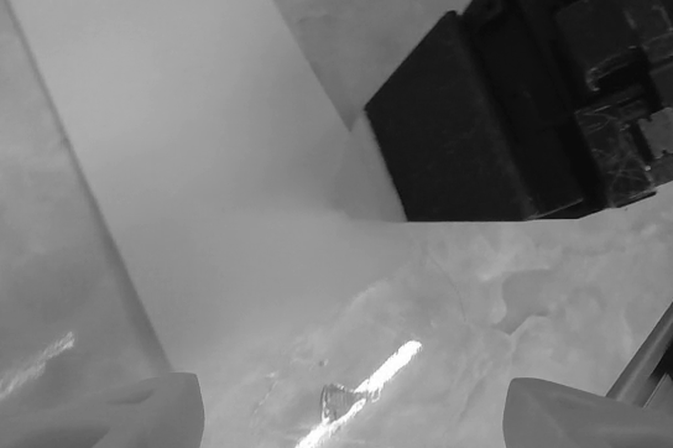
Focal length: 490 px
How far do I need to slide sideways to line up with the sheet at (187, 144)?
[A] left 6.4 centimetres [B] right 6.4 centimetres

A

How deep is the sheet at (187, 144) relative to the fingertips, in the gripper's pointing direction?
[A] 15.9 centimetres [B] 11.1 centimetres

B

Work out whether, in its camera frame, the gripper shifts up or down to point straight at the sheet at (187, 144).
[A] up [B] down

A

